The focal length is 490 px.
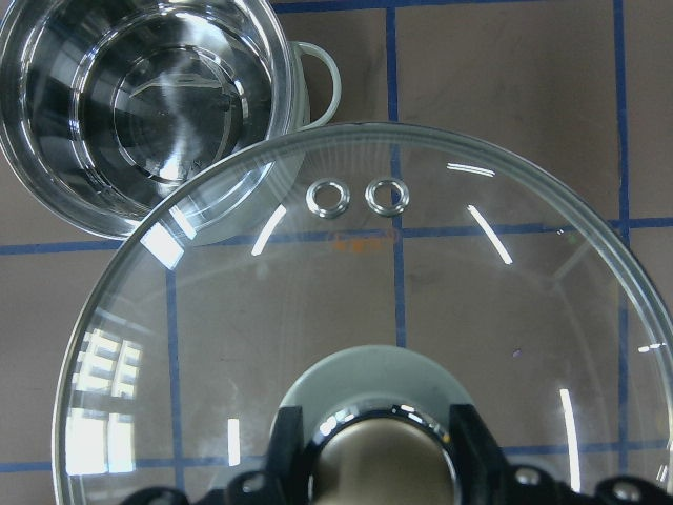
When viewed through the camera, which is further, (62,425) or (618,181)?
(618,181)

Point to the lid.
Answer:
[317,317]

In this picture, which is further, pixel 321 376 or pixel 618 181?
pixel 618 181

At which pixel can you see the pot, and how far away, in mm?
[138,95], 464 mm

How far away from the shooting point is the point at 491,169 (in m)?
0.207

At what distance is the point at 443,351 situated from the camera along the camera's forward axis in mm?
479

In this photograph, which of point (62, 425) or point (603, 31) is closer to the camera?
point (62, 425)

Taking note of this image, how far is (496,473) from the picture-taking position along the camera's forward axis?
4.55 inches

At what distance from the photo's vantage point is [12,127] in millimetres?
383

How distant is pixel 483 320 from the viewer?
47.3cm

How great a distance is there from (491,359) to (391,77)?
11.86 inches

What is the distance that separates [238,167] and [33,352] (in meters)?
0.451

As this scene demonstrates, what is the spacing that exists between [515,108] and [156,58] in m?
0.361

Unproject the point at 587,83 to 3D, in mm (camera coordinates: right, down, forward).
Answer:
(252, -171, 500)

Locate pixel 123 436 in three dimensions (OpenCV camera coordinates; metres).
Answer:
(-0.091, 0.078, 0.202)

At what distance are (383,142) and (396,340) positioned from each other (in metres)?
0.309

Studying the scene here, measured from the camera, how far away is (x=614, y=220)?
0.506 metres

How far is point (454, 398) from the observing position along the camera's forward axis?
153 mm

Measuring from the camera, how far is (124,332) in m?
0.205
